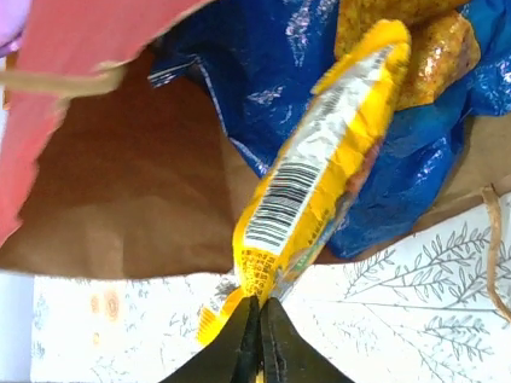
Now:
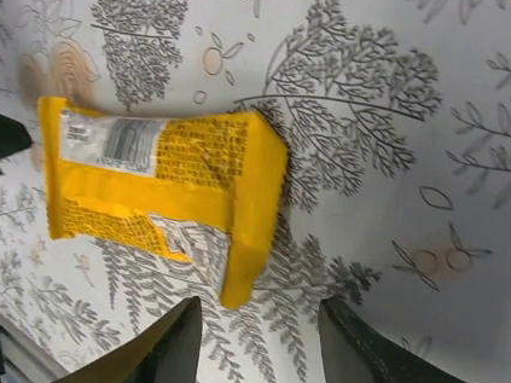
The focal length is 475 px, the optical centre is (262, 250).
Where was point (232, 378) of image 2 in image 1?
out of view
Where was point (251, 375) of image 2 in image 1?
out of view
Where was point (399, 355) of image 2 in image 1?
on the gripper
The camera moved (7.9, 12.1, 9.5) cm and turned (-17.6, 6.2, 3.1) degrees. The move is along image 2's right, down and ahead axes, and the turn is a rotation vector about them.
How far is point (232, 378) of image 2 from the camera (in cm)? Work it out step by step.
Same point in image 1: out of view, so can't triangulate
Estimated depth ~ 19.5 cm
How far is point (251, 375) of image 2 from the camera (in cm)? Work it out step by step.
Same point in image 1: out of view, so can't triangulate
Estimated depth ~ 18.7 cm
